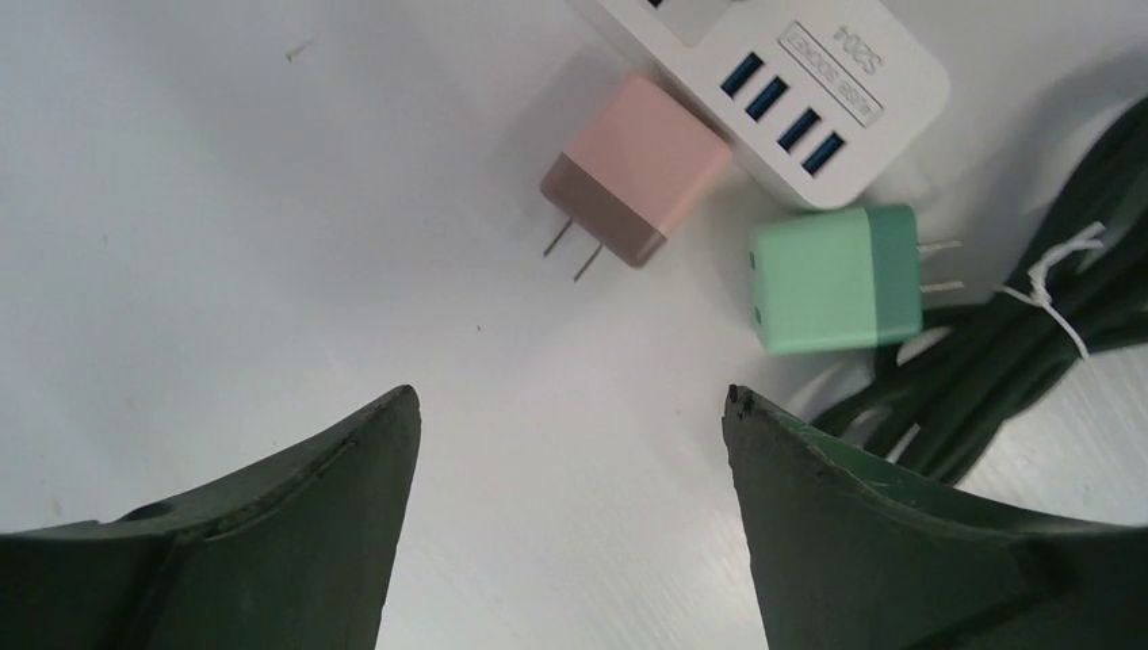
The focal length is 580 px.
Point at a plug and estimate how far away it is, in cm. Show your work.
Position in the image: (834, 263)
Edge pixels: (752, 287), (919, 272)
Size in the image = sqrt((919 - 752)^2 + (287 - 272)^2) = 168 px
Physical size: about 4.7 cm
Distance = focal length * physical size / size in the image = 580 * 4.7 / 168 = 16.2 cm
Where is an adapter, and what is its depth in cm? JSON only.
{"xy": [815, 81], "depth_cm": 15.6}
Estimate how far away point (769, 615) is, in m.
0.114
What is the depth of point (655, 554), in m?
0.222
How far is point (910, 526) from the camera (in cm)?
6.5
